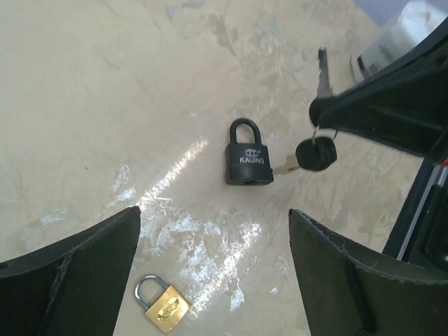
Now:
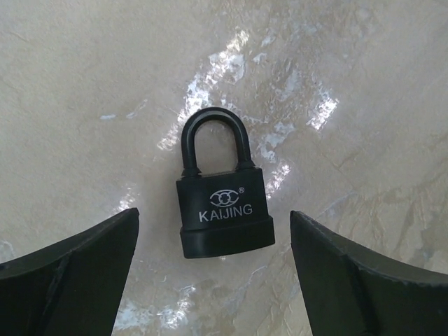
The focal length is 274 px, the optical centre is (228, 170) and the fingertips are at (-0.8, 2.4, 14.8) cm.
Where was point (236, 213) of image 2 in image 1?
[257, 161]
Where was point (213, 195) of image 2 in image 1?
[247, 150]
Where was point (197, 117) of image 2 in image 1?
[236, 122]
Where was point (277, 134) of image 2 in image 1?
[271, 138]
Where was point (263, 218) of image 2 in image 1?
[268, 168]
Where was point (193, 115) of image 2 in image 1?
[234, 121]
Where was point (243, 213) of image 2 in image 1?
[259, 162]
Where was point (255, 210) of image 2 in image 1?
[265, 162]
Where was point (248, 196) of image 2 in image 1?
[262, 155]
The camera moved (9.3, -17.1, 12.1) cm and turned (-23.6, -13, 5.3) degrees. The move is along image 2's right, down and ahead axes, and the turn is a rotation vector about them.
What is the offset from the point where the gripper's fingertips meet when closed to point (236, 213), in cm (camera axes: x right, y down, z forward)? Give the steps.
Same point in image 1: (257, 161)
Lens distortion: small
With the camera's turn undone = (257, 161) rotated by (23.6, 13, -5.3) degrees = (324, 28)
Shift in y = 28 - 213 = -185 px
Pixels from centre = 28 - 170 = -142 px
Depth = (focal length × move down - pixels from centre × move ahead) / shift = (274 × (-17.1) - (-142) × 12.1) / (-185) = (-4685.4 - (-1718.2)) / (-185) = -2967.2 / (-185) = 16.0 cm
Right of the camera = (x - centre x) × depth / focal length = (236 - 228) × 16.0 / 274 = 0.5 cm
Down from the camera = (y - centre y) × depth / focal length = (213 - 170) × 16.0 / 274 = 2.5 cm
From the fingertips = (right, down, depth) - fingertips = (0.5, 2.5, 16.0) - (-0.8, 2.4, 14.8) = (1.3, 0.1, 1.2) cm
Is that point where the fingertips would close? maybe
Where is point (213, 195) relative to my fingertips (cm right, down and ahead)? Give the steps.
Same point in image 1: (247, 150)
Lens distortion: small
With the camera's turn undone = (247, 150) rotated by (23.6, 13, -5.3) degrees = (311, 16)
Shift in y = 16 - 195 = -179 px
Pixels from centre = 16 - 170 = -154 px
Depth = (focal length × move down - pixels from centre × move ahead) / shift = (274 × (-17.1) - (-154) × 12.1) / (-179) = (-4685.4 - (-1863.4)) / (-179) = -2822 / (-179) = 15.8 cm
Right of the camera = (x - centre x) × depth / focal length = (213 - 228) × 15.8 / 274 = -0.9 cm
Down from the camera = (y - centre y) × depth / focal length = (195 - 170) × 15.8 / 274 = 1.4 cm
From the fingertips = (right, down, depth) - fingertips = (-0.9, 1.4, 15.8) - (-0.8, 2.4, 14.8) = (-0.1, -1.0, 1.0) cm
Is that point where the fingertips would close? maybe
